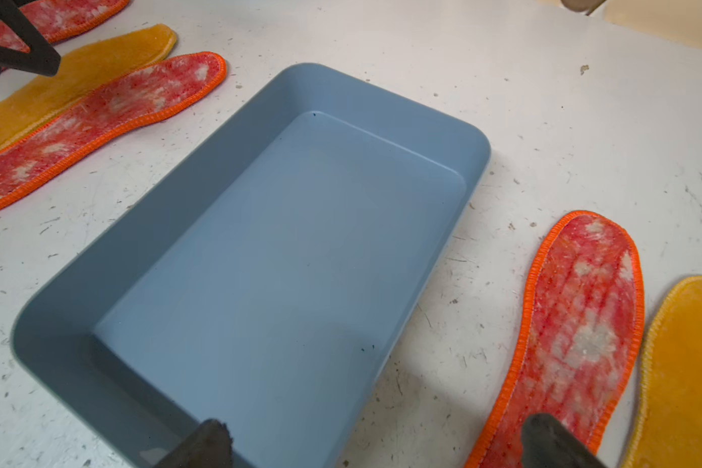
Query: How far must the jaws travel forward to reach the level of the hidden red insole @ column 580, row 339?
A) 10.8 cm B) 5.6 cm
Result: A
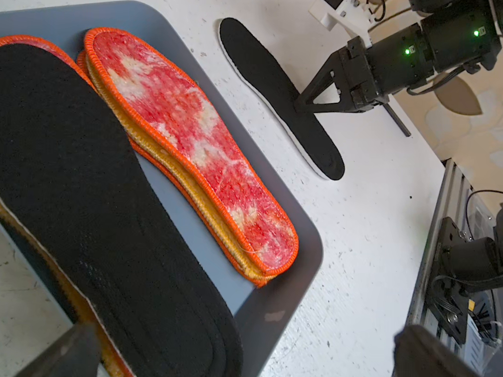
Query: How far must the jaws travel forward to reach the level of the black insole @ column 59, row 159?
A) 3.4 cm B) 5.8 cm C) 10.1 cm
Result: C
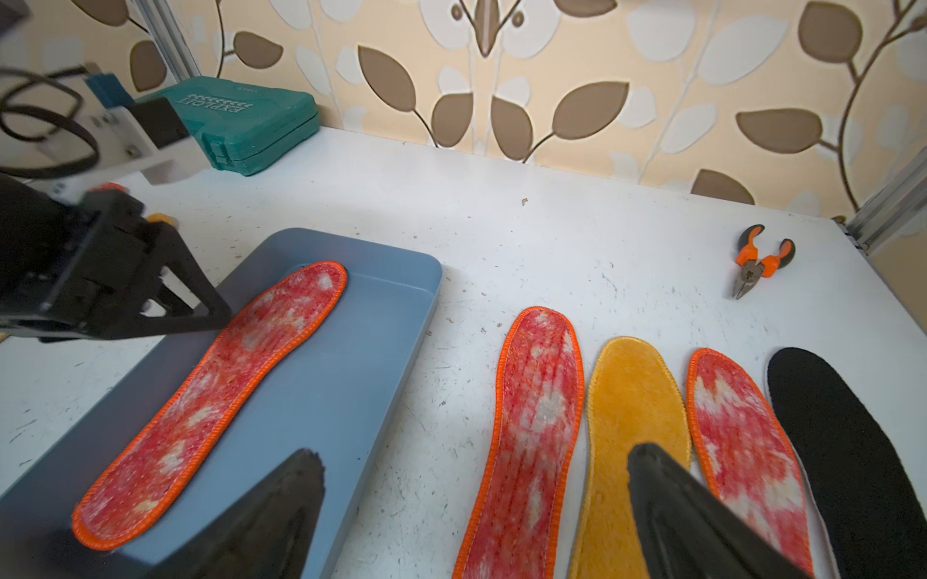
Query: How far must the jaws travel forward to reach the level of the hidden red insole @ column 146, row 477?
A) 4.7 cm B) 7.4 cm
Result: B
